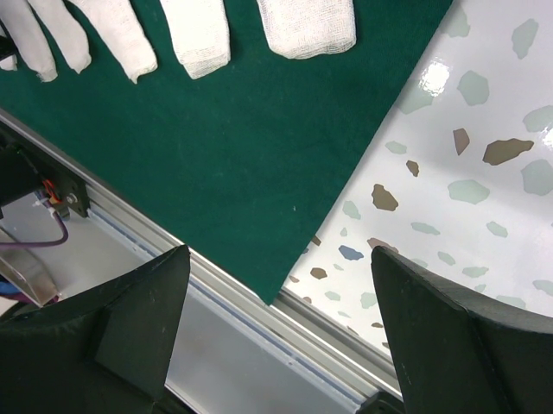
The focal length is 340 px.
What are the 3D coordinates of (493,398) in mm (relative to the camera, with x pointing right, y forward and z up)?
(42, 66, -37)

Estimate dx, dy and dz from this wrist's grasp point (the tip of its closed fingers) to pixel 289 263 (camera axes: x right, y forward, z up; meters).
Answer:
(0.006, 0.135, -0.025)

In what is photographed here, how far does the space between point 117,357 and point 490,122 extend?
0.173 metres

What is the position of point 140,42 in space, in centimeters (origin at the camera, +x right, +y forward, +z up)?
(-9.8, 23.0, 11.6)

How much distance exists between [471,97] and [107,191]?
380 millimetres

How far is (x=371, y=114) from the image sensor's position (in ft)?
0.587

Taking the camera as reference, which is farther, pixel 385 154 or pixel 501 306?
pixel 385 154

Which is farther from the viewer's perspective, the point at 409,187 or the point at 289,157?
the point at 289,157

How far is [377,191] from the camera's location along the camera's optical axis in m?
0.207

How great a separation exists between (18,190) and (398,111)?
46.9cm

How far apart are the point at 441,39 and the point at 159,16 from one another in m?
0.171

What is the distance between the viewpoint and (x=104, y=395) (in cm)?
7.8

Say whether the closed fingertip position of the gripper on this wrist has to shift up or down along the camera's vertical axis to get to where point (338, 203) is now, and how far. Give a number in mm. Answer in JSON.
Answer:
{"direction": "up", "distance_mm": 24}

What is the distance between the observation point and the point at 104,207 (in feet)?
1.403

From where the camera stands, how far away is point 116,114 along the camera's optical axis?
299mm

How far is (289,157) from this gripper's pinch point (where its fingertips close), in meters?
0.092

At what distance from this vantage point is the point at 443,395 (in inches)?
3.26

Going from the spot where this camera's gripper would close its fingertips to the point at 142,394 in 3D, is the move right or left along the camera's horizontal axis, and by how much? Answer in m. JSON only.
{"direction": "left", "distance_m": 0.040}

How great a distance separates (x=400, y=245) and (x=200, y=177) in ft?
0.550

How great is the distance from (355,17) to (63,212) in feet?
1.675

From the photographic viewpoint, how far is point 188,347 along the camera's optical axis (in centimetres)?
54.4

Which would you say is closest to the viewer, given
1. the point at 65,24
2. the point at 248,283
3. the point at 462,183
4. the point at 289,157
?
the point at 462,183

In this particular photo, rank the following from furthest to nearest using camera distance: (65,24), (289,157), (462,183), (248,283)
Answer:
(248,283) → (65,24) → (289,157) → (462,183)

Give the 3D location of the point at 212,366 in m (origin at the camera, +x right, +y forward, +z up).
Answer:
(-0.113, 0.537, -0.244)

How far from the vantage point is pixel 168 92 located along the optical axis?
0.819ft

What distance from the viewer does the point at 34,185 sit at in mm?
442

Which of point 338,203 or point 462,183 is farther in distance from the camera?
point 338,203
